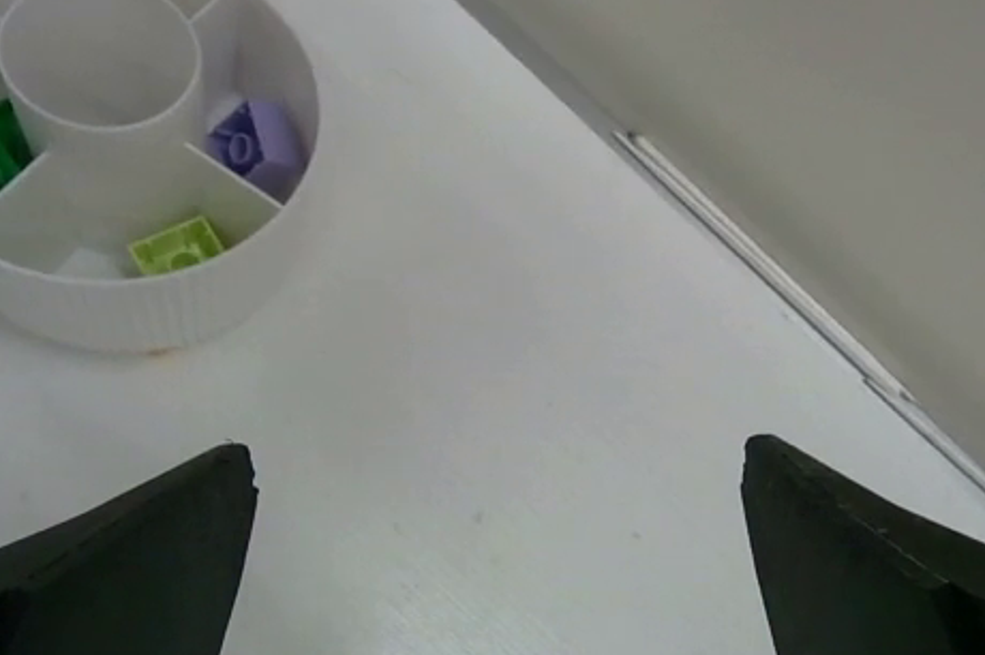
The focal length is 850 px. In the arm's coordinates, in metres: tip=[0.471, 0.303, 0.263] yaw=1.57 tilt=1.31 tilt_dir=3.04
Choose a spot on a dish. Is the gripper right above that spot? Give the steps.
Dish: at (93, 324)
Where the gripper would land: (333, 611)
Gap right in the image ≈ -0.102 m
Gap up in the image ≈ 0.092 m
Image right, in the arm's axes = (cos(yaw), sin(yaw)) = (cos(1.57), sin(1.57)) = (0.001, 1.000)
Image up, in the arm's axes = (-sin(yaw), cos(yaw)) = (-1.000, 0.001)
Move = gap right × image right + gap up × image up = -0.102 × (0.001, 1.000) + 0.092 × (-1.000, 0.001) = (-0.092, -0.102) m
Goal = tip + move = (0.471, 0.303) + (-0.092, -0.102) = (0.379, 0.201) m
Distance to move = √((-0.092)² + (-0.102)²) = 0.137 m
Lined up (within 0.02 m)? 0.137 ≥ 0.02, so no
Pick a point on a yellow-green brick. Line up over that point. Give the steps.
Yellow-green brick: at (178, 242)
Where the gripper would land: (333, 611)
Gap right in the image ≈ -0.077 m
Gap up in the image ≈ 0.128 m
Image right, in the arm's axes = (cos(yaw), sin(yaw)) = (cos(1.57), sin(1.57)) = (0.001, 1.000)
Image up, in the arm's axes = (-sin(yaw), cos(yaw)) = (-1.000, 0.001)
Move = gap right × image right + gap up × image up = -0.077 × (0.001, 1.000) + 0.128 × (-1.000, 0.001) = (-0.128, -0.077) m
Goal = tip + move = (0.471, 0.303) + (-0.128, -0.077) = (0.343, 0.226) m
Distance to move = √((-0.128)² + (-0.077)²) = 0.149 m
Lined up already (within 0.02 m)? 0.149 ≥ 0.02, so no
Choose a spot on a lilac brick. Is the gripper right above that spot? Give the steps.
Lilac brick: at (258, 142)
Where the gripper would land: (333, 611)
Gap right in the image ≈ -0.053 m
Gap up in the image ≈ 0.176 m
Image right, in the arm's axes = (cos(yaw), sin(yaw)) = (cos(1.57), sin(1.57)) = (0.001, 1.000)
Image up, in the arm's axes = (-sin(yaw), cos(yaw)) = (-1.000, 0.001)
Move = gap right × image right + gap up × image up = -0.053 × (0.001, 1.000) + 0.176 × (-1.000, 0.001) = (-0.176, -0.053) m
Goal = tip + move = (0.471, 0.303) + (-0.176, -0.053) = (0.295, 0.250) m
Distance to move = √((-0.176)² + (-0.053)²) = 0.184 m
Lined up (within 0.02 m)? 0.184 ≥ 0.02, so no
